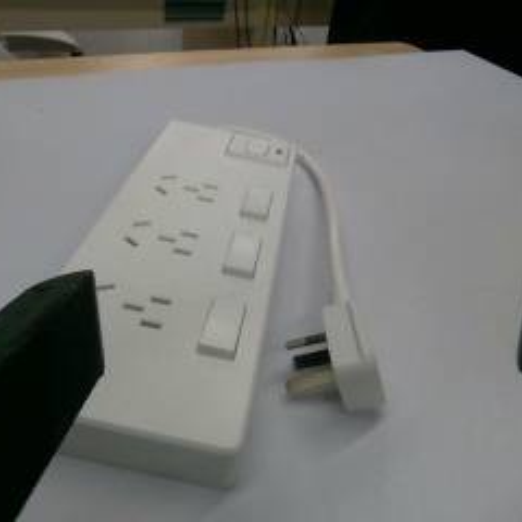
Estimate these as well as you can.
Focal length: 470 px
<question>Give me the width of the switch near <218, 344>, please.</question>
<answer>1.3 centimeters</answer>
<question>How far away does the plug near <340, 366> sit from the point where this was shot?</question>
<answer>17.2 centimeters</answer>
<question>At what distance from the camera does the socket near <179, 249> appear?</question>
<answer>21.2 centimeters</answer>
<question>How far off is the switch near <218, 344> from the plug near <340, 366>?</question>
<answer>4.5 centimeters</answer>
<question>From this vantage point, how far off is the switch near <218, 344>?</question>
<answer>17.3 centimeters</answer>
